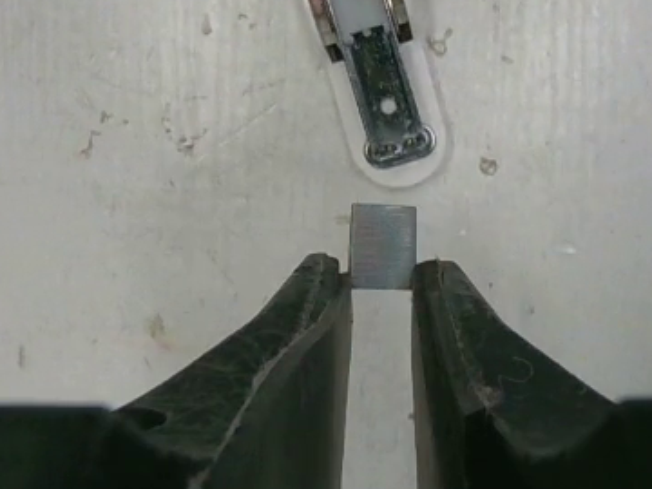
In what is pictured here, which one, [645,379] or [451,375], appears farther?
[645,379]

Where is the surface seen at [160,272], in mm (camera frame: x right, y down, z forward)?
(-48, 8, 238)

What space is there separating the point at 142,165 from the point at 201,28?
44mm

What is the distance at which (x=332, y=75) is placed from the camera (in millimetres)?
222

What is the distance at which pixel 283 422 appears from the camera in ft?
0.24

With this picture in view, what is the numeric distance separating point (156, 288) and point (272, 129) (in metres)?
0.06

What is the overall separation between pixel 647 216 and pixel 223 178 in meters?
0.12

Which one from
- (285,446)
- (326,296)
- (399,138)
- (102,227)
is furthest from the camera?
(102,227)

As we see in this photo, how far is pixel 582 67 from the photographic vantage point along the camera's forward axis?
21.4cm

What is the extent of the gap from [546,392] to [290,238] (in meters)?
0.15

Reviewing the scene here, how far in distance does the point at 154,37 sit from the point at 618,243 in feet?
0.48

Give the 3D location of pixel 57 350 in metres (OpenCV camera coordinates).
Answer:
(-0.080, 0.031, 0.246)

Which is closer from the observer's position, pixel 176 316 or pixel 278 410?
pixel 278 410

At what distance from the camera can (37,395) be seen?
0.25 meters

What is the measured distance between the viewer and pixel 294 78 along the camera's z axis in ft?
0.74

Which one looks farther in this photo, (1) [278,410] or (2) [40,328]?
(2) [40,328]

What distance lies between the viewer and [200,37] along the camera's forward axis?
0.739 feet

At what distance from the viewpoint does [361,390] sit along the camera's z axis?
237mm

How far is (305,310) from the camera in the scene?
0.367ft

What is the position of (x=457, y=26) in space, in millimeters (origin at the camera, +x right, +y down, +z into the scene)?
(37, -62, 216)

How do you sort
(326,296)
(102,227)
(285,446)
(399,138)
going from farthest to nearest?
(102,227) > (399,138) > (326,296) > (285,446)

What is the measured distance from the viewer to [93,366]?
0.25 meters

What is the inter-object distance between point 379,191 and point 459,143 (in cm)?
2.7
